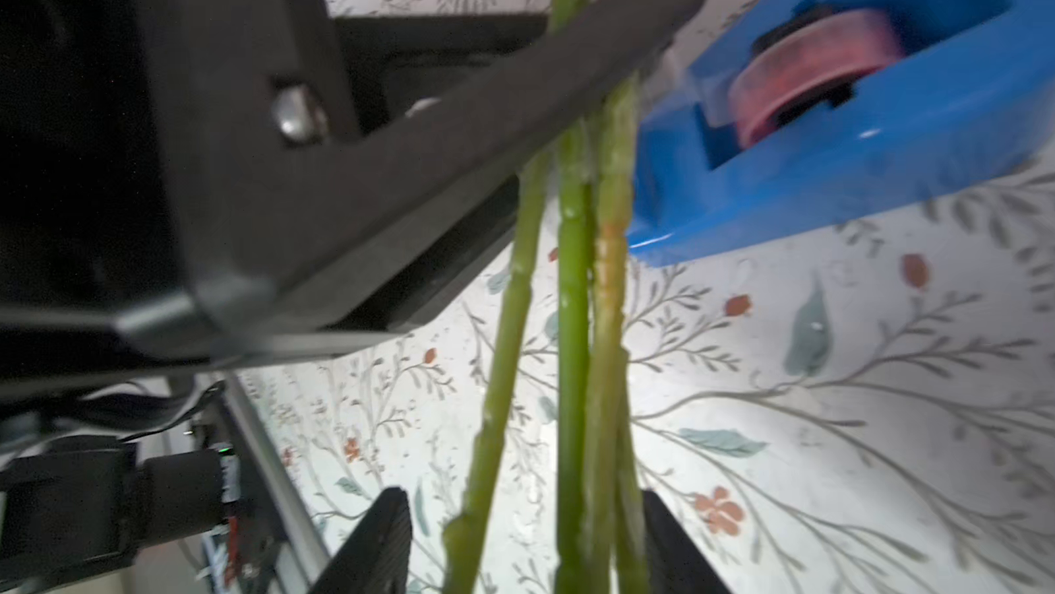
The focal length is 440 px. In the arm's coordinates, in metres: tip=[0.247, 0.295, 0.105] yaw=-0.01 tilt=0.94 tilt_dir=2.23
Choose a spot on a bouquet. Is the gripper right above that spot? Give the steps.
Bouquet: at (571, 358)
Spot straight below the gripper: (523, 519)
Error right in the picture ≈ 0.020 m
Error up in the picture ≈ 0.030 m
Picture right, in the arm's axes = (cos(yaw), sin(yaw)) = (cos(-0.01), sin(-0.01)) = (1.000, -0.010)
Picture up, in the arm's axes = (-sin(yaw), cos(yaw)) = (0.010, 1.000)
Move = error right · picture right + error up · picture up = 0.020 · (1.000, -0.010) + 0.030 · (0.010, 1.000) = (0.020, 0.030) m
Goal = tip + move = (0.247, 0.295) + (0.020, 0.030) = (0.267, 0.325) m
Length of the move = √(0.020² + 0.030²) = 0.036 m
Lined up (within 0.02 m)? 0.036 ≥ 0.02, so no
